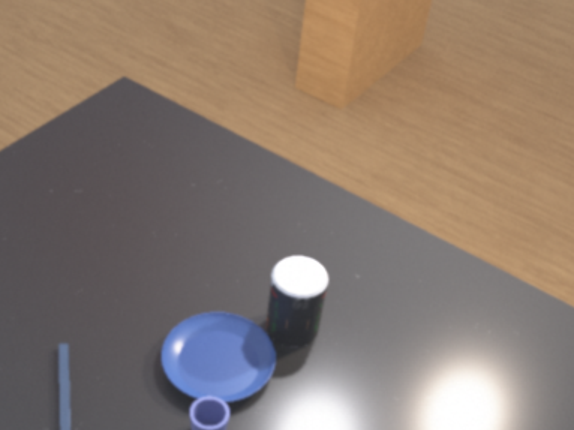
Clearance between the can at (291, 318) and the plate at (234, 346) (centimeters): 1.0
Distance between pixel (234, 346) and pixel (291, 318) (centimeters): 9.4
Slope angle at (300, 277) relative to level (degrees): 0
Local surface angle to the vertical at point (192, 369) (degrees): 90
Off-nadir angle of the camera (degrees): 48
